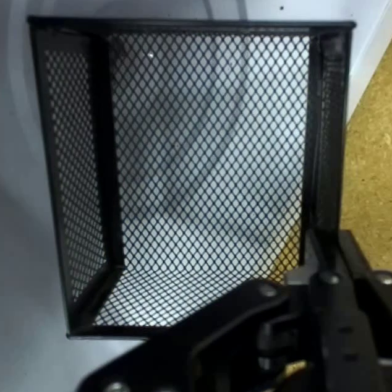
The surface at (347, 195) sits 11 inches from the camera.
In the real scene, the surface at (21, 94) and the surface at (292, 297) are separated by 13 inches, point to point.
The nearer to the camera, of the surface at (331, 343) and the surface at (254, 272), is the surface at (331, 343).
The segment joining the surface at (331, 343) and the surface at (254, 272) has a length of 7 inches.
